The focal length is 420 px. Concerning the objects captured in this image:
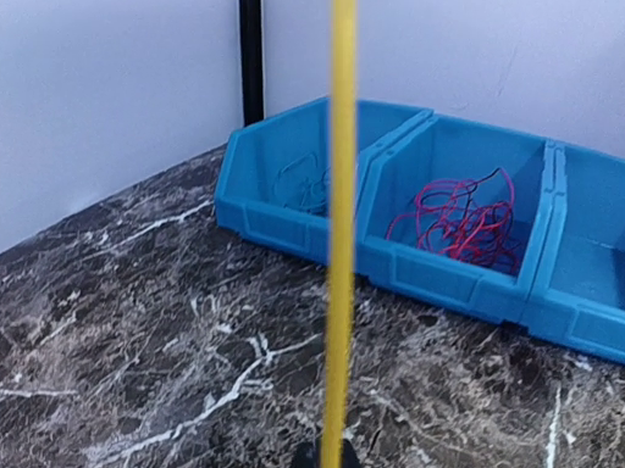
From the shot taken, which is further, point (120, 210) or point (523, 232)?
point (120, 210)

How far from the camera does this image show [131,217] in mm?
498

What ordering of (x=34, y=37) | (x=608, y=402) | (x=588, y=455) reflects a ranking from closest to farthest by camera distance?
1. (x=588, y=455)
2. (x=608, y=402)
3. (x=34, y=37)

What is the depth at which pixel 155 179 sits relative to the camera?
598mm

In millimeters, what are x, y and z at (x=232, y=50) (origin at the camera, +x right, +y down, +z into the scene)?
(-149, -342, 721)

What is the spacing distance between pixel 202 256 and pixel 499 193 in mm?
353

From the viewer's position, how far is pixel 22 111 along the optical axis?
431 mm

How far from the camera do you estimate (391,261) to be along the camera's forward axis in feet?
1.094

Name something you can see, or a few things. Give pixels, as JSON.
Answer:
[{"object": "blue cable", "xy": [302, 185]}]

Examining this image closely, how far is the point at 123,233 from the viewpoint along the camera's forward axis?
46.3 centimetres

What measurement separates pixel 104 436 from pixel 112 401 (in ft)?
0.101

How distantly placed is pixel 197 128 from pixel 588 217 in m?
0.628

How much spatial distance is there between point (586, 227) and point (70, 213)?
68.9cm

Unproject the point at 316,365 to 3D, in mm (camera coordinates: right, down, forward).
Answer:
(3, 97, 300)

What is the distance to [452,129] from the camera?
1.561ft

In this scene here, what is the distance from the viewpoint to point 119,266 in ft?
1.330

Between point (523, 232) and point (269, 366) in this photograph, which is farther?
point (523, 232)

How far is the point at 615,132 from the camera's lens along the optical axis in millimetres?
473
